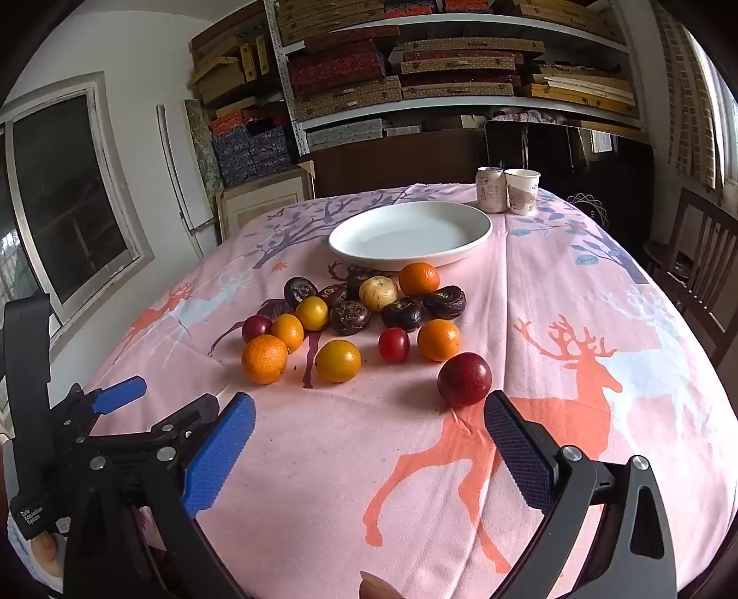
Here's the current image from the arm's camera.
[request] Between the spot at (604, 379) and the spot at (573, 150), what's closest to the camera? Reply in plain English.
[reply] The spot at (604, 379) is closer.
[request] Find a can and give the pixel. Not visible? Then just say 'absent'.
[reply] (491, 189)
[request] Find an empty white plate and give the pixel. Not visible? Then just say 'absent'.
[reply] (410, 235)
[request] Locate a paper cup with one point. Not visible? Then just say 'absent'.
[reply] (521, 191)
